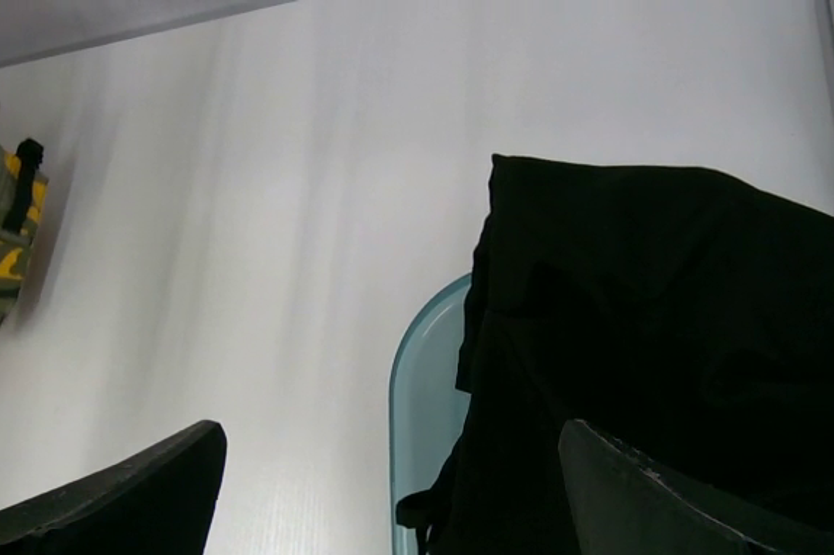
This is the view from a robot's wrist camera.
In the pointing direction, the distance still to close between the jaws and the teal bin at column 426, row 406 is 0.12 meters.
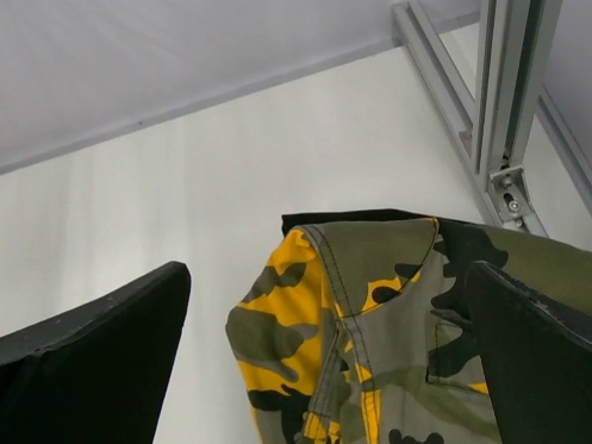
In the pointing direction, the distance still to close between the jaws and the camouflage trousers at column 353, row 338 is 0.05 meters.
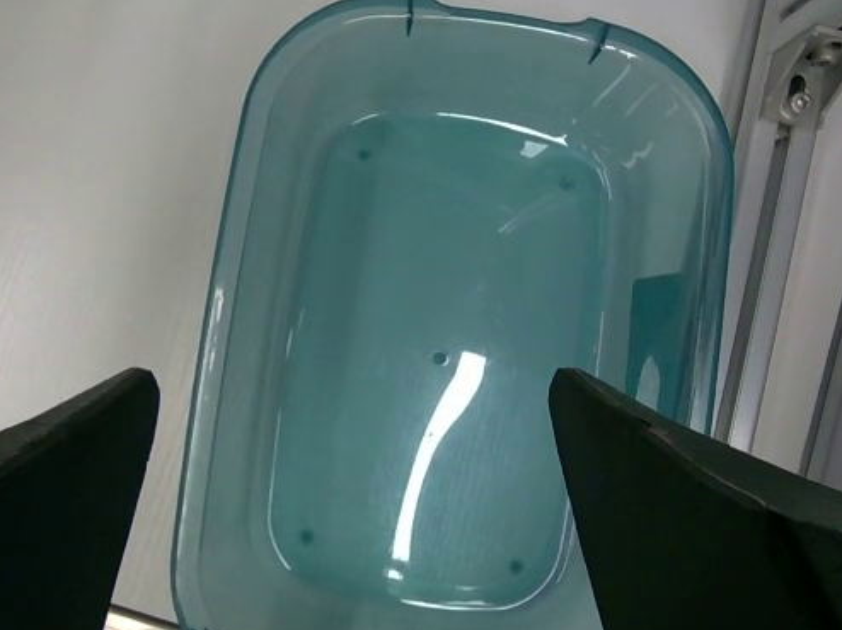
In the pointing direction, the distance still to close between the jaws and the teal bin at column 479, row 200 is 0.23 meters.
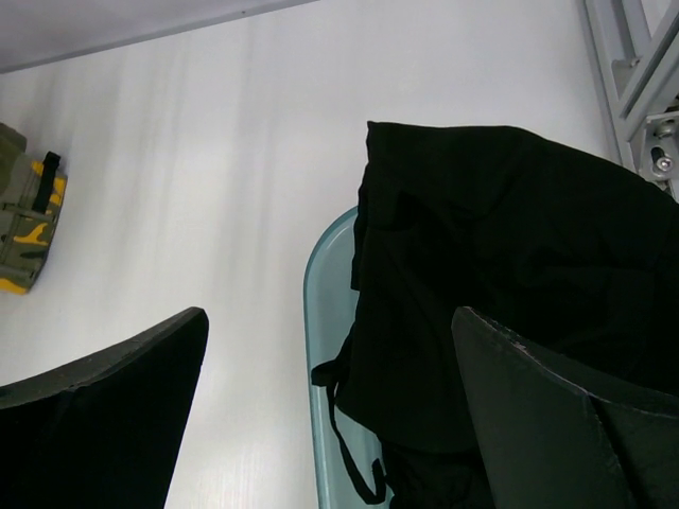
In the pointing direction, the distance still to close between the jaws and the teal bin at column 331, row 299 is 0.13 meters.
